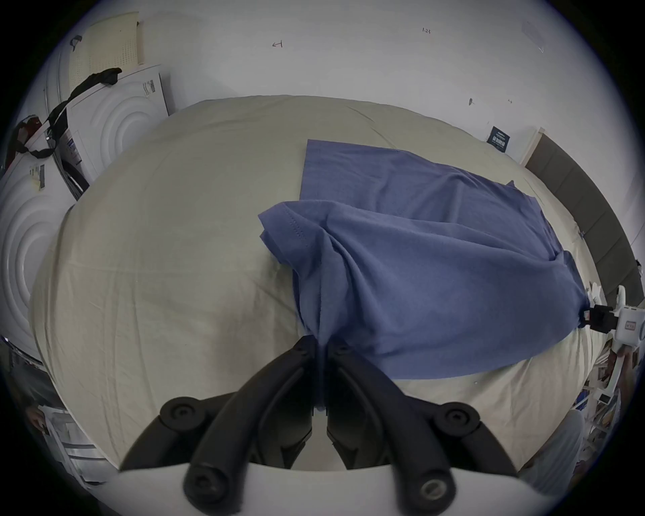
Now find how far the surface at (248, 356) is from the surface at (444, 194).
29.1 cm

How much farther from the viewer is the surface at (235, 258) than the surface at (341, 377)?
8.3 cm

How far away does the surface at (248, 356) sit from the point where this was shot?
11.5 cm

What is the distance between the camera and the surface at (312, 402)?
8.3 cm

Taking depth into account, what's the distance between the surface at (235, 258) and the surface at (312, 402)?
12.7 cm

